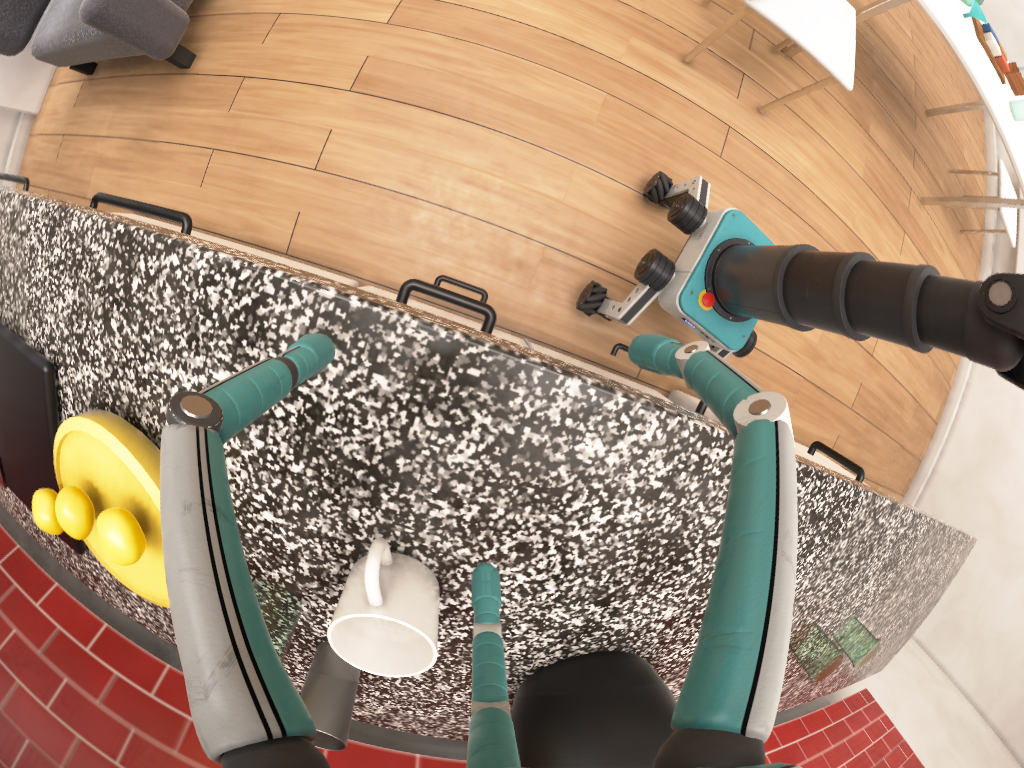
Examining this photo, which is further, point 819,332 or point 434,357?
point 819,332

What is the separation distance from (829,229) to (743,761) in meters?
1.833

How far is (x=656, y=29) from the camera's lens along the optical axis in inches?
36.25

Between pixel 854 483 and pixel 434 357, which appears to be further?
pixel 854 483

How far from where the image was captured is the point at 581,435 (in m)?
0.302

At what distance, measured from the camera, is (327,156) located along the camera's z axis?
0.984 metres

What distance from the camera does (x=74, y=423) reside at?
210 millimetres

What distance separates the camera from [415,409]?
285mm

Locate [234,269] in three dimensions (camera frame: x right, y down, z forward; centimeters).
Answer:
(-21.0, -8.7, 24.1)

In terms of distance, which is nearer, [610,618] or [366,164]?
[610,618]

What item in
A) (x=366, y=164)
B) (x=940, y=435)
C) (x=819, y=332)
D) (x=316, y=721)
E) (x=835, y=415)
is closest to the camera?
(x=316, y=721)

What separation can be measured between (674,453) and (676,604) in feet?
0.675

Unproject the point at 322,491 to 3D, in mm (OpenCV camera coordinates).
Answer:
(-158, 90, 298)

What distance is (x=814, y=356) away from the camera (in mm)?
1315

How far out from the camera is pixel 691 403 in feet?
3.769

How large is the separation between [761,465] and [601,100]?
4.334 feet

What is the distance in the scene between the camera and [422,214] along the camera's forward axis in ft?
3.507

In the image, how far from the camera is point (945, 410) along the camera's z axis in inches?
60.47

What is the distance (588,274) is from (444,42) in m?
0.895

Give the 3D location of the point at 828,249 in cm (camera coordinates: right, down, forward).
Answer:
(128.9, -54.8, 119.1)

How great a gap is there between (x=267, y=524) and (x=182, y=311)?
20.4cm

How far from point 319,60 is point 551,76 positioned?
757 millimetres

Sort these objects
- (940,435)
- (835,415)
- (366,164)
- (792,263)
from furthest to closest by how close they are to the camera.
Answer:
(940,435), (835,415), (366,164), (792,263)
